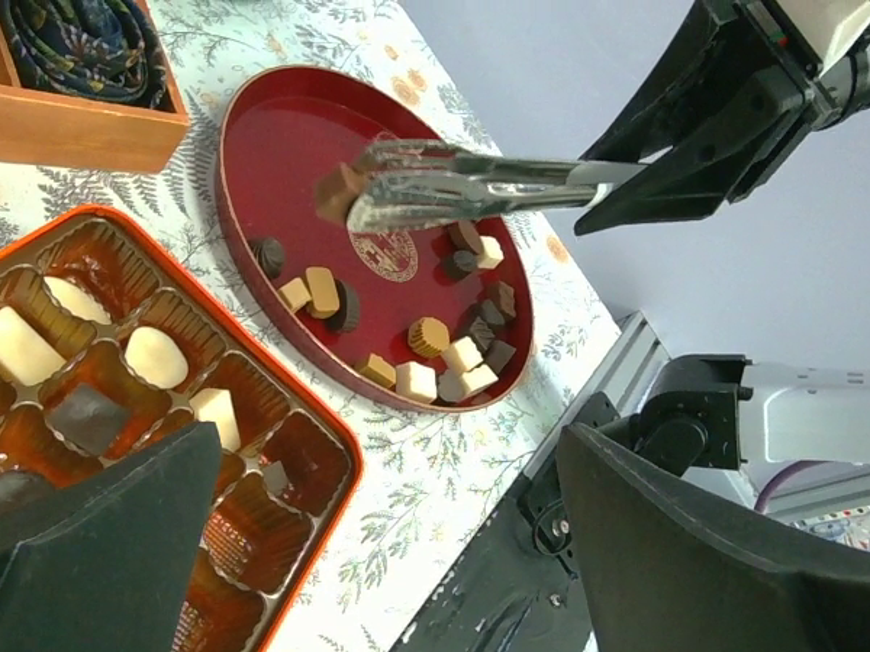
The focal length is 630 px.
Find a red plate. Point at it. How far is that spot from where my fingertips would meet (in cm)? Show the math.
Where the fingertips would meet: at (388, 433), depth ≈ 14.9 cm
Red plate: at (306, 116), depth ≈ 50.1 cm
Forward = object depth - fingertip depth = 50.1 - 14.9 = 35.2 cm
Right of the fingertips ≈ -7.1 cm
Down from the fingertips ≈ -21.1 cm
Total distance = √(forward² + right² + down²) = √(35.2² + (-7.1)² + (-21.1)²) = 41.6 cm
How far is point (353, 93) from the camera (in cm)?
53.6
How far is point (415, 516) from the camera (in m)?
0.402
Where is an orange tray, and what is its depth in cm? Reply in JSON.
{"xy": [268, 528], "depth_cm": 29.6}
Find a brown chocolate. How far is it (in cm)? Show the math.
Pixel: (345, 319)
Edge pixels: (339, 332), (350, 285)
Apparent size = √((350 - 339)² + (332 - 285)²) = 48 px
True size ≈ 3.2 cm
Distance = focal length × true size / apparent size = 630 × 3.2 / 48 = 42.0 cm
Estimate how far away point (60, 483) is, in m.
0.253
